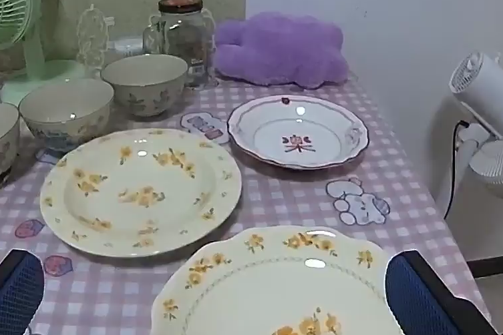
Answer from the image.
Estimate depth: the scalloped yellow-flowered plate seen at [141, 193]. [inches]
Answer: Roughly 17.0 in
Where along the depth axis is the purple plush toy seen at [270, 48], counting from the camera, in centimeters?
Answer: Roughly 65.0 cm
